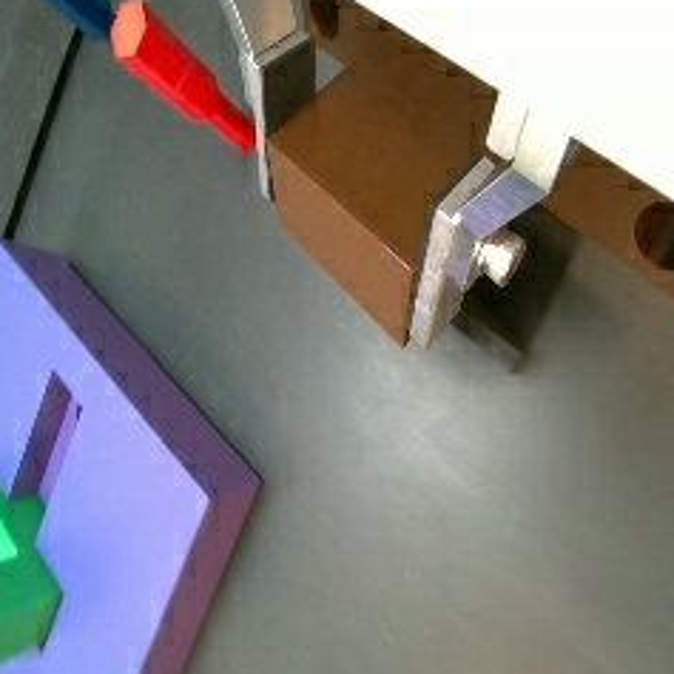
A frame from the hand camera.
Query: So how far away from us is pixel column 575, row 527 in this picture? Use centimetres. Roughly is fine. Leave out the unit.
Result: 21
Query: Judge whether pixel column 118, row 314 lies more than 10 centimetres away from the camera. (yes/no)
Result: yes
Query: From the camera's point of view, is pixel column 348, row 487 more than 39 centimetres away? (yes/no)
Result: no
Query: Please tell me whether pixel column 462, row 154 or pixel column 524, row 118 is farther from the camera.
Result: pixel column 462, row 154
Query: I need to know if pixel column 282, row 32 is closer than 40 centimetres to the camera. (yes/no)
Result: yes
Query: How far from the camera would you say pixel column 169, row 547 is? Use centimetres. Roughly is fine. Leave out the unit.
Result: 23
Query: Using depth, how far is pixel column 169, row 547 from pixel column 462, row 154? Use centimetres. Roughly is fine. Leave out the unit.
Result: 20
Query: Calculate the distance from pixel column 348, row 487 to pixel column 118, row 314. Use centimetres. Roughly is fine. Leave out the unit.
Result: 20
